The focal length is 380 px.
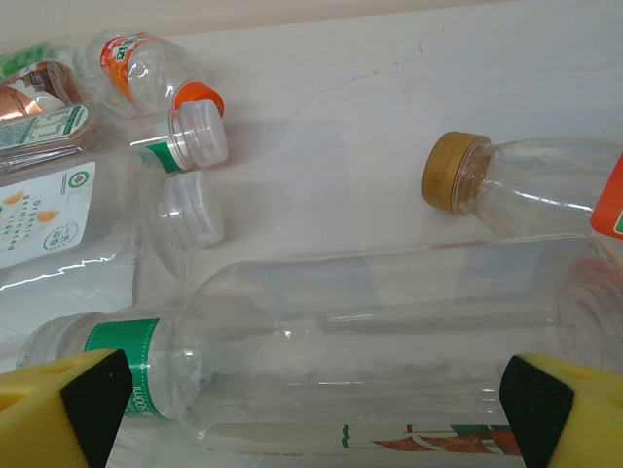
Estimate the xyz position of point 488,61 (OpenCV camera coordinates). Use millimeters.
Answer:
(139, -134, 295)

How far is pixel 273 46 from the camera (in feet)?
1.209

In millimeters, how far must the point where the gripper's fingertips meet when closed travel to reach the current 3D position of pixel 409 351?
69

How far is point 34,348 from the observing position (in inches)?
5.59

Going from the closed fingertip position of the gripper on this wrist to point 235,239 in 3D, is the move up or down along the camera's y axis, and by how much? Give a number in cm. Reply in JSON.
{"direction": "up", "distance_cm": 3.1}

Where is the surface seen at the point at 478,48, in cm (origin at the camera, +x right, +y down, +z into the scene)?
(13.8, -15.1, 30.9)

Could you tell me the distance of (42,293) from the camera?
0.551ft

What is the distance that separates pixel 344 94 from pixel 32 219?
223mm

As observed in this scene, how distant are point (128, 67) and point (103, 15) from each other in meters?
0.224

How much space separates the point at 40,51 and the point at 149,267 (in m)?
0.257

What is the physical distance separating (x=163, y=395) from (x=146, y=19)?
17.31 inches

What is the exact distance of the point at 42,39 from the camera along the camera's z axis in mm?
468

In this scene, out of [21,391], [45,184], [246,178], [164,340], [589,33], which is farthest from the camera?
[589,33]

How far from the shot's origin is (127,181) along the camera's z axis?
0.188 meters

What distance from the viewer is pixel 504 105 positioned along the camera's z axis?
25.9cm

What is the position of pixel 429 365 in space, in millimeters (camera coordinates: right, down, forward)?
(46, 50, 146)

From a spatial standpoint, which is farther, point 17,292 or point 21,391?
point 17,292

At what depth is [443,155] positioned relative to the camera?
182 mm

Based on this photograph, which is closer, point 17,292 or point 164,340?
point 164,340

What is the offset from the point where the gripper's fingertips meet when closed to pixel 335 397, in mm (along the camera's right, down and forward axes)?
(8, 28, 50)

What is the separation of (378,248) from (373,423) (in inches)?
3.51

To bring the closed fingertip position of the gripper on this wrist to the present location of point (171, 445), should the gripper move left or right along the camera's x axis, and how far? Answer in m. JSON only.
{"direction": "left", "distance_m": 0.058}

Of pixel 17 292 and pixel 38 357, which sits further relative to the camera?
pixel 17 292

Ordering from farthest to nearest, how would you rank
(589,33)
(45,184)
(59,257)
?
(589,33) > (45,184) > (59,257)

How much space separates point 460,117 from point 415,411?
198 millimetres

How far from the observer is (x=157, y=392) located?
0.129m

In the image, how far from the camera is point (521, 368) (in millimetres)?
86
